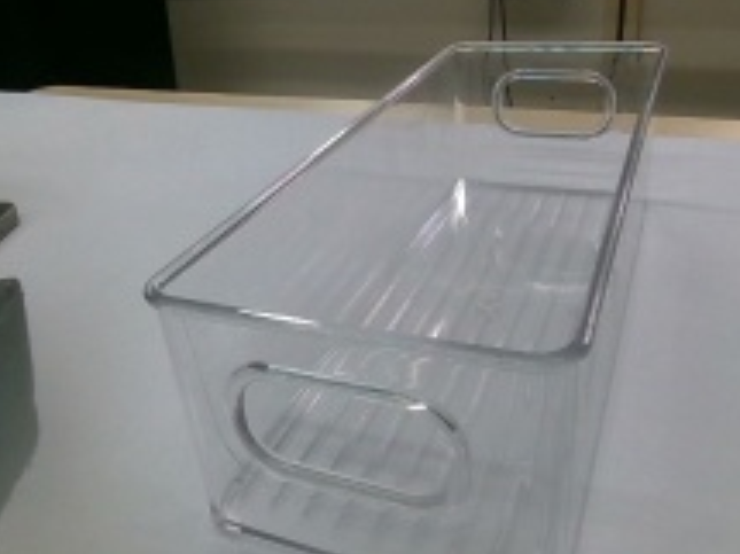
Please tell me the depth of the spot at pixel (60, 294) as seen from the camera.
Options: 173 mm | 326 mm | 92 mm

326 mm

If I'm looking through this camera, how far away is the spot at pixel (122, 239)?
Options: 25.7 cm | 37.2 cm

37.2 cm

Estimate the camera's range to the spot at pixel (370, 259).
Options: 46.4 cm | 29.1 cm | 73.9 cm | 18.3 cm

29.1 cm

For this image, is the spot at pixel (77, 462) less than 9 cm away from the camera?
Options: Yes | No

No

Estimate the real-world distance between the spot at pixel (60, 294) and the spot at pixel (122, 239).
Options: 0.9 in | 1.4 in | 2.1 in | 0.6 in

2.1 in

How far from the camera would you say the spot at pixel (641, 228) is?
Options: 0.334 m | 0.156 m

0.334 m

